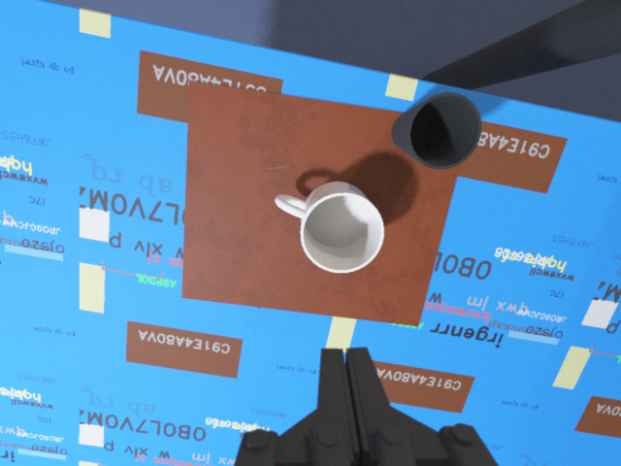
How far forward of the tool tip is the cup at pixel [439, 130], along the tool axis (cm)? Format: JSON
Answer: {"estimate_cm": 32.5}
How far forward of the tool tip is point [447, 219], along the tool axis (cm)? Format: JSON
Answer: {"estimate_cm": 35.2}
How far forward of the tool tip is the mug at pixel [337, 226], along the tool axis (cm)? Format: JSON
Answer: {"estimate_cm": 34.7}
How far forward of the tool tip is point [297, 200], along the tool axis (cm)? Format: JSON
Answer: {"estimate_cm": 32.9}
